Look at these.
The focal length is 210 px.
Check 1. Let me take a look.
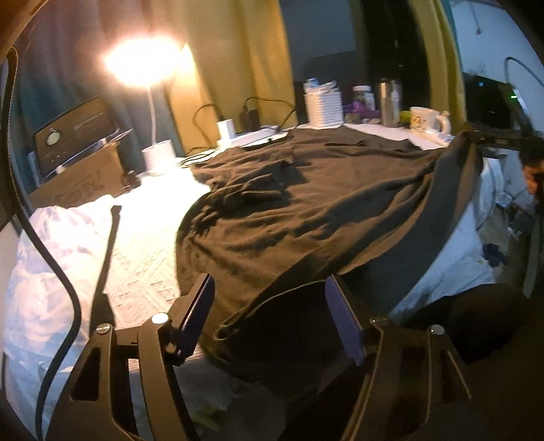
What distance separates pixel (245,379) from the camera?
4.6 inches
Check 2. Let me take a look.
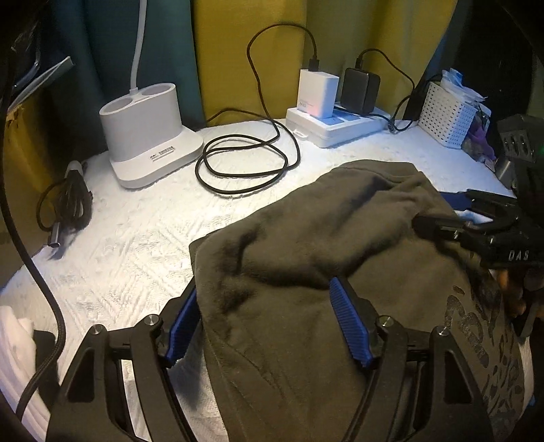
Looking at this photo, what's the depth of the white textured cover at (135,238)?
5.4 inches
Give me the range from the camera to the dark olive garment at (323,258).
4.5 inches
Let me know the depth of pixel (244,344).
3.3 inches
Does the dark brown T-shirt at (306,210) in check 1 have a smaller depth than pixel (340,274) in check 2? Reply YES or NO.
NO
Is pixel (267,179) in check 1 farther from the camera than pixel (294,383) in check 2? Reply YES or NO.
YES
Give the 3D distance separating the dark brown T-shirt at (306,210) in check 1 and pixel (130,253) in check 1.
9.3 inches
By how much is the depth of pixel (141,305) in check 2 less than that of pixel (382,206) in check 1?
4.6 inches
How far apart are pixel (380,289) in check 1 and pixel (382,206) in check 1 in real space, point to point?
4.6 inches
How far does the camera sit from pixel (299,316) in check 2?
3.9 inches
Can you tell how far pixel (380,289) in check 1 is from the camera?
5.8 inches
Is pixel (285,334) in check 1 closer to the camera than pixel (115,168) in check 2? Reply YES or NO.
YES
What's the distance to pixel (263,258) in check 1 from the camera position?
7.6 inches
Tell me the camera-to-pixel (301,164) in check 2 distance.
8.2 inches
